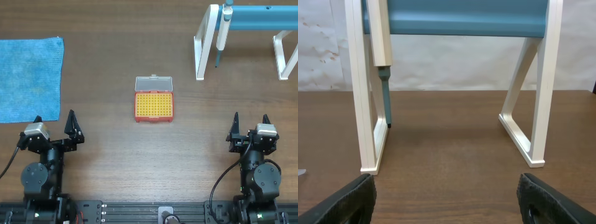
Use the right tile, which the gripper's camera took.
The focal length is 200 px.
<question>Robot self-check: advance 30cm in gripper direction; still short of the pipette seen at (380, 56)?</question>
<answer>No.</answer>
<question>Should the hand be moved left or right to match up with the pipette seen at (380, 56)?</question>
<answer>Left.</answer>
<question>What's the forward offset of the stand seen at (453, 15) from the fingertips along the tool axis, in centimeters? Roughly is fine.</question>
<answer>24cm.</answer>
